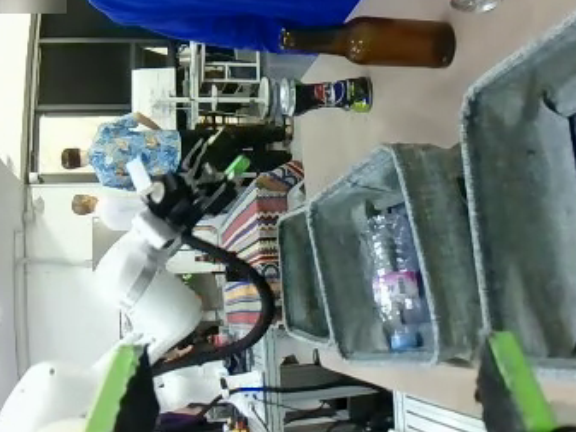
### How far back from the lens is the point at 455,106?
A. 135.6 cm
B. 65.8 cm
B

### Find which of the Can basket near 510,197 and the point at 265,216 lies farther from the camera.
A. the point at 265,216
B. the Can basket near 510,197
A

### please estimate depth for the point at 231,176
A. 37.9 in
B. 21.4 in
A

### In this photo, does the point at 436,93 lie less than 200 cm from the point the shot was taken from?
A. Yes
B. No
A

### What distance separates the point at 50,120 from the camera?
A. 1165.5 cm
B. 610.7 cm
B

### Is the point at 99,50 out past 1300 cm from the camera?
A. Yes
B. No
B

